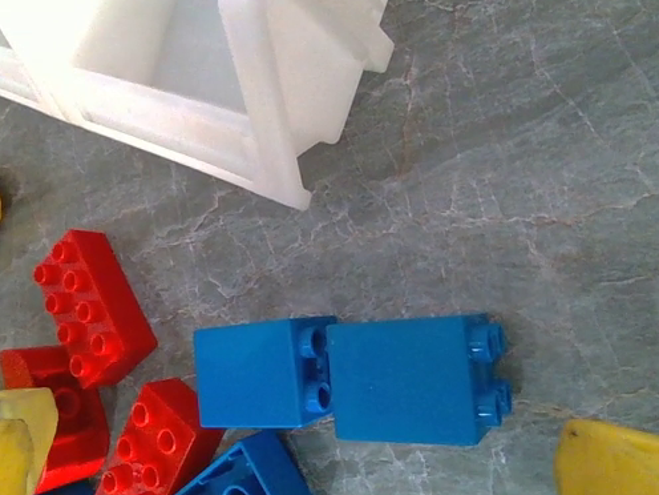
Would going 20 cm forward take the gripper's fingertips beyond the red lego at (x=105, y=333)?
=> Yes
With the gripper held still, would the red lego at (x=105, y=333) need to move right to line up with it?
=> Yes
